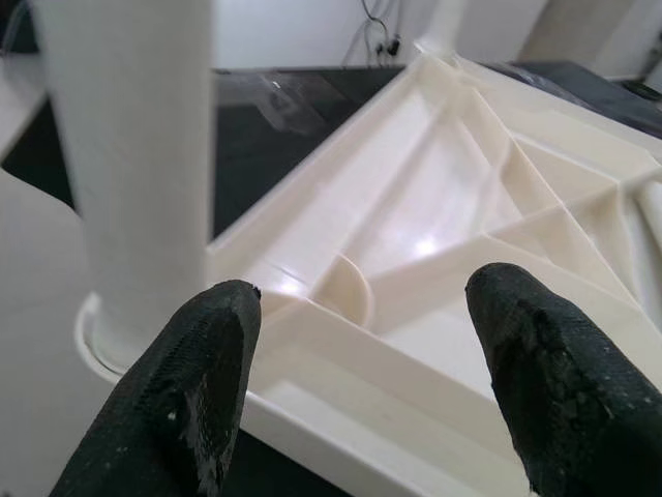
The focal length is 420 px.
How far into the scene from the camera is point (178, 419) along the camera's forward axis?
0.197ft

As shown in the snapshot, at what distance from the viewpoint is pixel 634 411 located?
0.06 metres

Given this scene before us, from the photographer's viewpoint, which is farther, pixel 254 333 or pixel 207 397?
pixel 254 333

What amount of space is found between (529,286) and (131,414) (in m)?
0.07

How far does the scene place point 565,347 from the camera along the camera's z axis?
6.4cm

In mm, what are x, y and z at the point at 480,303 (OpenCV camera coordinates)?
(34, 14, 95)

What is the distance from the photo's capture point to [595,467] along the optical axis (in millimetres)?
59

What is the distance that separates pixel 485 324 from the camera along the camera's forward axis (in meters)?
0.09

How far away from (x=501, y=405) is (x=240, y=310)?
5.6 centimetres

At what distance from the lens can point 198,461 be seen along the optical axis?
2.53 inches

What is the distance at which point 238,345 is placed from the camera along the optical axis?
0.268 feet

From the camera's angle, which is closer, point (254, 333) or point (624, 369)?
point (624, 369)

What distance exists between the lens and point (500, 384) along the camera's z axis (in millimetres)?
84

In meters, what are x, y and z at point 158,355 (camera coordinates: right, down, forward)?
(-0.028, 0.018, 0.068)

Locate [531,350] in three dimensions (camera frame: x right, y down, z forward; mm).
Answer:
(33, 18, 70)

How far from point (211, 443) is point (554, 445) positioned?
0.182 ft

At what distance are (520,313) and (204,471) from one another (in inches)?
2.39

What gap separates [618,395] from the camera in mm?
57
